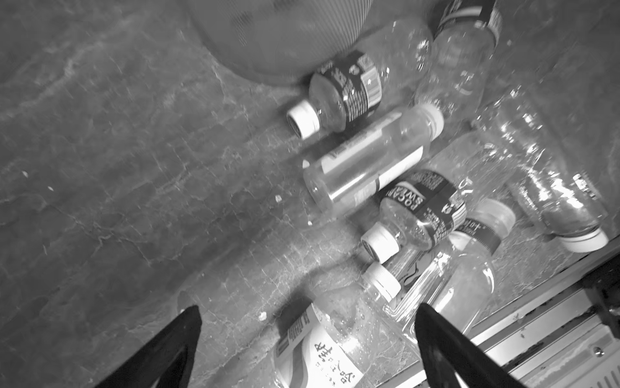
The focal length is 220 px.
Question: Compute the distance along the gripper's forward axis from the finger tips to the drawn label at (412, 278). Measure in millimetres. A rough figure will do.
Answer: 89 millimetres

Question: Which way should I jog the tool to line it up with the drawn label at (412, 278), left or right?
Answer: Right

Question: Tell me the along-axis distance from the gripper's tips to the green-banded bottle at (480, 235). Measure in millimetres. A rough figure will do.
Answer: 108 millimetres

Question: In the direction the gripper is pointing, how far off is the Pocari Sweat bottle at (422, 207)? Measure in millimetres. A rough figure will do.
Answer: 103 millimetres

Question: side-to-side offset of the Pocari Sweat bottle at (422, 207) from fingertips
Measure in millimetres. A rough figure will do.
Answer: Right by 102 millimetres

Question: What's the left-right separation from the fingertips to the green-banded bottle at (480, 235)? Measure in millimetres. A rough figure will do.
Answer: Right by 169 millimetres

